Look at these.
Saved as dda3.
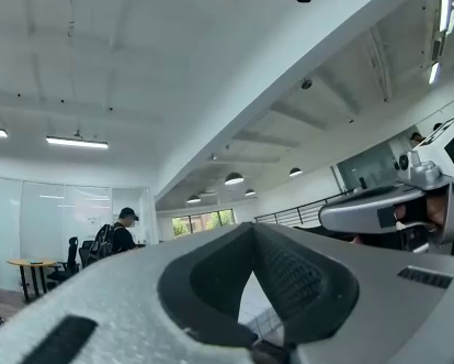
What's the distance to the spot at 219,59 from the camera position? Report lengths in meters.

1.76m

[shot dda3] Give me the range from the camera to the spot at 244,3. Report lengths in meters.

1.34m

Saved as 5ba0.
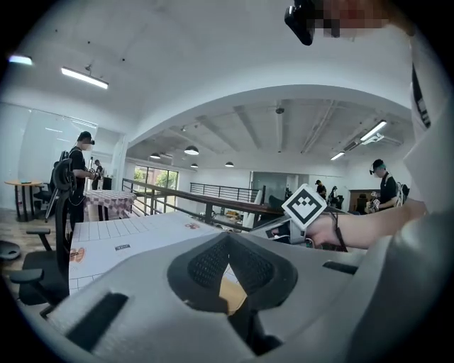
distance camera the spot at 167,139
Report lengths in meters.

5.32m

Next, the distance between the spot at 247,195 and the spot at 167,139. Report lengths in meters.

5.95m

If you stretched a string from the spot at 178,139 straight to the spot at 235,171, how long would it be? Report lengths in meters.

4.02m

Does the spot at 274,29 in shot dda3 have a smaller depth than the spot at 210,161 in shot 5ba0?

Yes

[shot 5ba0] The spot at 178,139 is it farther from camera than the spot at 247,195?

No

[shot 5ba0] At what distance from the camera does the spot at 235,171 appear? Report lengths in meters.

7.13m

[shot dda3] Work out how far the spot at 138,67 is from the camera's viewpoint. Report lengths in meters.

2.29m

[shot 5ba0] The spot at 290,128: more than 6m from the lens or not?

No

